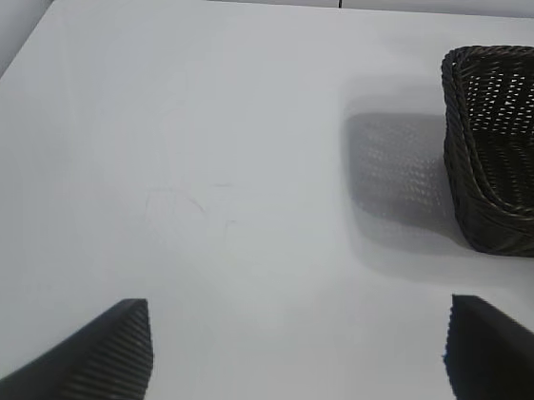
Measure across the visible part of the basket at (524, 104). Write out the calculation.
Physical size ≈ 19.2 cm
Edges: (522, 47), (522, 256)
Apparent size = 256 − 47 = 209 px
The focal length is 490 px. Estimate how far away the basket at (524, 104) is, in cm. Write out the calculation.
Depth = focal length × physical size ÷ apparent size = 490 × 19.2 ÷ 209 = 45.0 cm
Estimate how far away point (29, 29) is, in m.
0.62
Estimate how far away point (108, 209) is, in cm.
43.6
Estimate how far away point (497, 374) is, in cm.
10.6
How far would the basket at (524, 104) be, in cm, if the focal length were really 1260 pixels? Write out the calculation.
Depth = focal length × physical size ÷ apparent size = 1260 × 19.2 ÷ 209 = 115.8 cm
